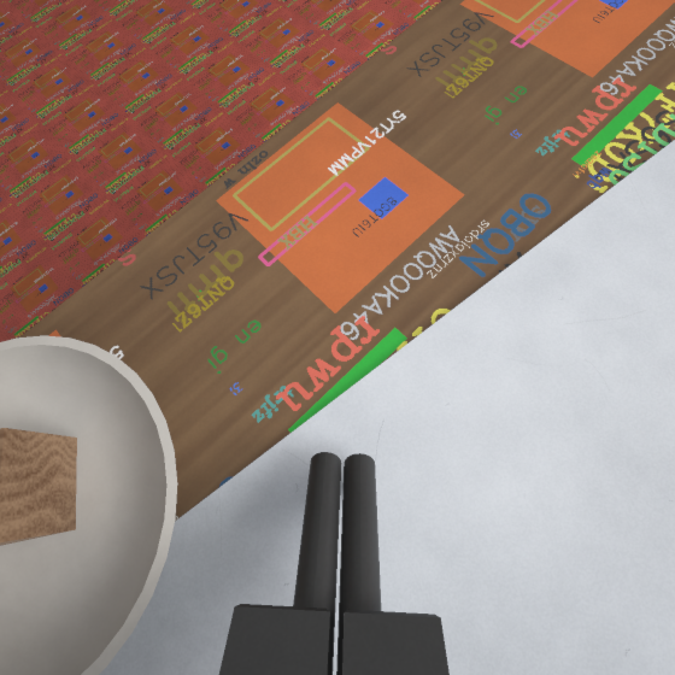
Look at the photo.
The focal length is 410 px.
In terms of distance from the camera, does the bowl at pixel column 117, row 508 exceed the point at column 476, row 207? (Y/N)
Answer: N
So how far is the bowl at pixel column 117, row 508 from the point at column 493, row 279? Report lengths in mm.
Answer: 148 mm
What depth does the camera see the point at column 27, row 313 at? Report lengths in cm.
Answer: 109.7 cm
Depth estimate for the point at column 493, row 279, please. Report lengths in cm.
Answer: 14.8 cm
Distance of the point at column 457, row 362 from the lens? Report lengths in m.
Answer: 0.140 m
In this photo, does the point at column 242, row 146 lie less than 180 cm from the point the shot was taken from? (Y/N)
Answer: Y
